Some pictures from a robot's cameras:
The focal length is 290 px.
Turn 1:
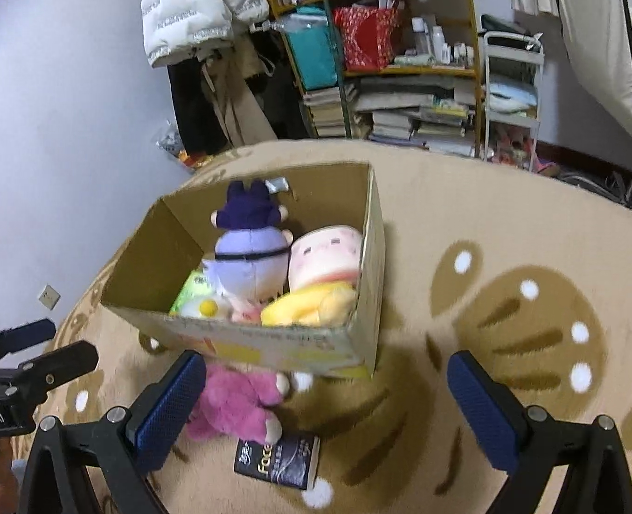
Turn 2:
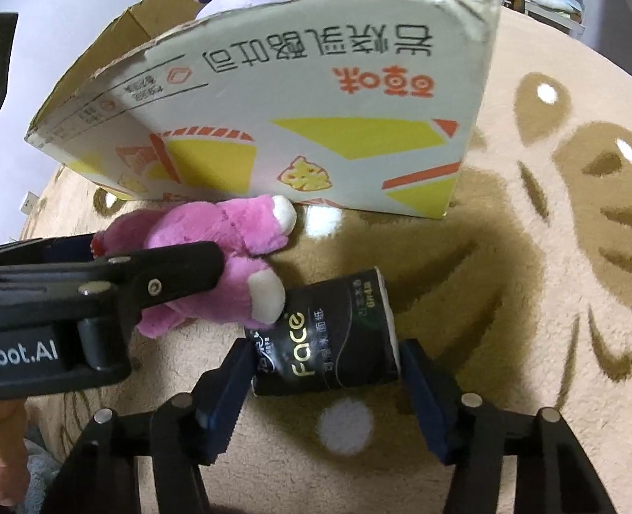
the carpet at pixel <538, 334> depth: 0.100 m
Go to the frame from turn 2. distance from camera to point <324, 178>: 0.117 m
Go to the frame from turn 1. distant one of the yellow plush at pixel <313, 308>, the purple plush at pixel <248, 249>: the purple plush
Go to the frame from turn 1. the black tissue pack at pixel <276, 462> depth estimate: 0.179 m
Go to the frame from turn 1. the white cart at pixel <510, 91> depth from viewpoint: 0.666 m
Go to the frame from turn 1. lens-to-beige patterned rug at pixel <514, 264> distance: 0.246 m
